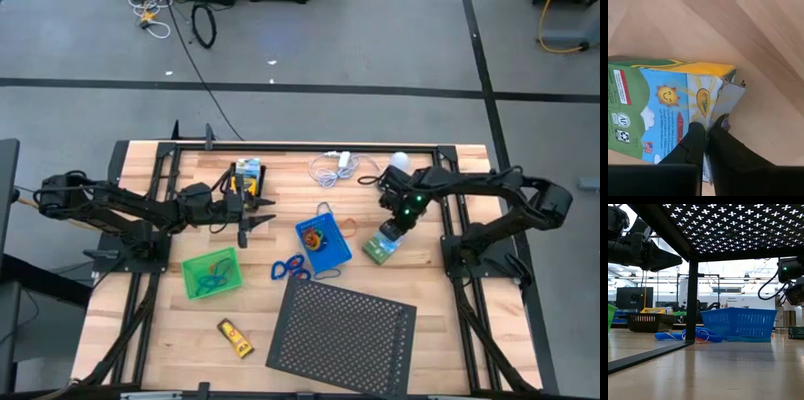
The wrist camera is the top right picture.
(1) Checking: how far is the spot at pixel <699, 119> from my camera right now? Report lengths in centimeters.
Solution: 9.7 centimeters.
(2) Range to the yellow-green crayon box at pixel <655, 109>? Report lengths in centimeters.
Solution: 10.3 centimeters.
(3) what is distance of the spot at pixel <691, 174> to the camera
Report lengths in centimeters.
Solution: 3.4 centimeters.
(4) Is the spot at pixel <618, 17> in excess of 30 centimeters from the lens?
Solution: Nope.
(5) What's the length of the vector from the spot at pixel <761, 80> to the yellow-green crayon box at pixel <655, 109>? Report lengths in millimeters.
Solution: 65 millimeters.
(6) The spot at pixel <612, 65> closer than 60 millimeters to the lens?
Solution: Nope.
